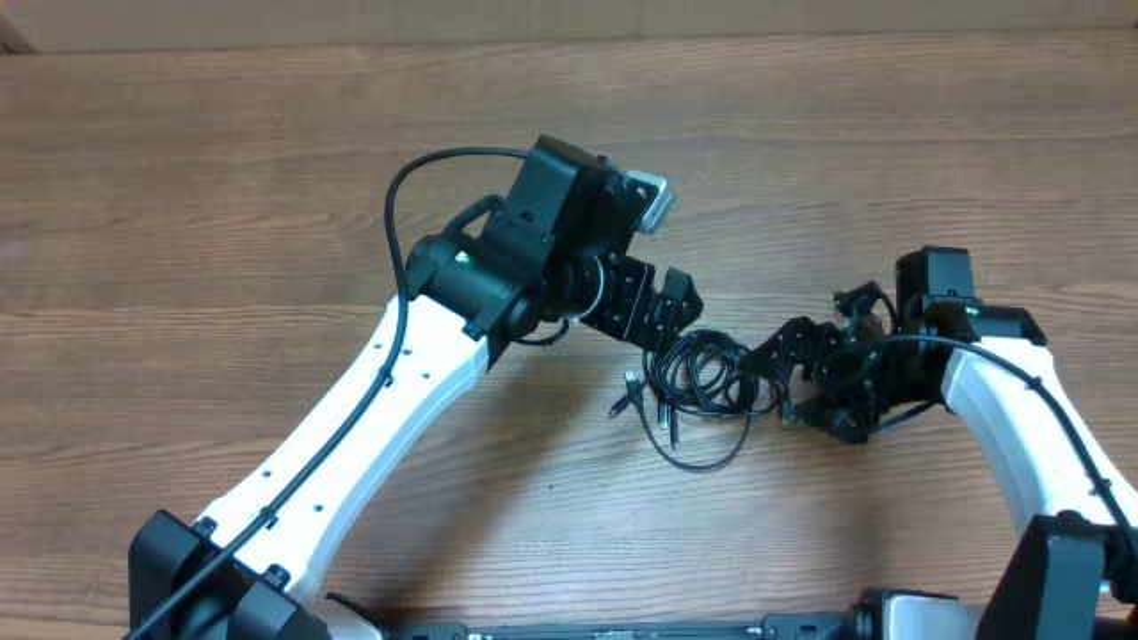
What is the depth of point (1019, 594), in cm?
44.4
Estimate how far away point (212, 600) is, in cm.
44.6
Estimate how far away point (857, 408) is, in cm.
74.8
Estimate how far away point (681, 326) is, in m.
0.67
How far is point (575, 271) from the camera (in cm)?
59.9
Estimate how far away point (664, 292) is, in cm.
64.1
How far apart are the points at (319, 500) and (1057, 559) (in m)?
0.38
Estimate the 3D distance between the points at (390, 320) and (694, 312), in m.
0.30
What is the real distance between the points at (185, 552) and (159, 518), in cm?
2.3
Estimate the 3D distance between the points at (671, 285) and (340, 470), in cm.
30.8
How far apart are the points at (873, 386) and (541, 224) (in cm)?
35.8
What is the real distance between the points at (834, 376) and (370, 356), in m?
0.45
